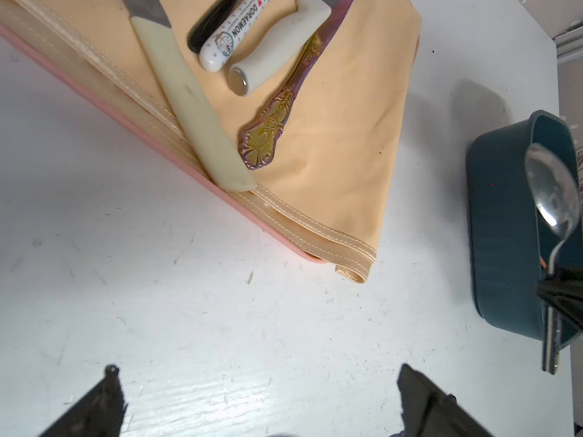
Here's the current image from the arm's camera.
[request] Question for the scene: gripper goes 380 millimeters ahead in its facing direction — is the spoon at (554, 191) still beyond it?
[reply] No
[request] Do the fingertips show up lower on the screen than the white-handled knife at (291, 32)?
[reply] Yes
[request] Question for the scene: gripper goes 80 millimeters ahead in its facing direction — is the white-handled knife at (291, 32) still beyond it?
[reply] Yes
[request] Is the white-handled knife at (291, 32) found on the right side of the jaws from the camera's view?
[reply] Yes
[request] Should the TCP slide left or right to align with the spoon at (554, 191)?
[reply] right
